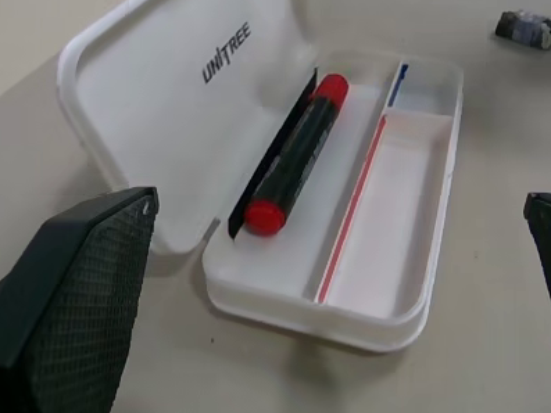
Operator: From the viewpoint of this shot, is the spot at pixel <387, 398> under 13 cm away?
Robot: no
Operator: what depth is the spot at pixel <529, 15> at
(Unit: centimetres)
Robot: The camera is 34.4 cm from the spot at pixel <529, 15>.
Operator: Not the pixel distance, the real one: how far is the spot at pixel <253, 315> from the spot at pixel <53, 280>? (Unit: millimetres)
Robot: I'd say 134 mm.
